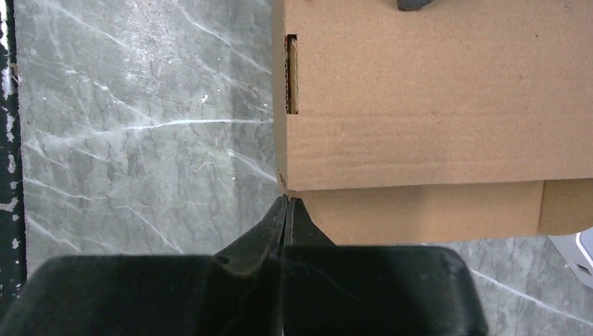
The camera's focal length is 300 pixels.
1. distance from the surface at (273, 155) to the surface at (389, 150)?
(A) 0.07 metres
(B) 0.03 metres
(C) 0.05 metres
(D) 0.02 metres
A
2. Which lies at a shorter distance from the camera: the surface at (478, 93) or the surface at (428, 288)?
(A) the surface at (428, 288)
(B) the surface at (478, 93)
A
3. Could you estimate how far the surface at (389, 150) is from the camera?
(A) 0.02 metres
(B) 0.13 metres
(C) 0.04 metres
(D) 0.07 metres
B
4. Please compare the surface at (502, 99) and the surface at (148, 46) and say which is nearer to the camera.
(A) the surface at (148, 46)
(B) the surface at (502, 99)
B
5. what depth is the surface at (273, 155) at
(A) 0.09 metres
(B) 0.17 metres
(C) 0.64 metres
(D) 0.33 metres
B
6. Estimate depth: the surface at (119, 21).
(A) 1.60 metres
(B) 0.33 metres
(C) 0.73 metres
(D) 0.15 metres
D
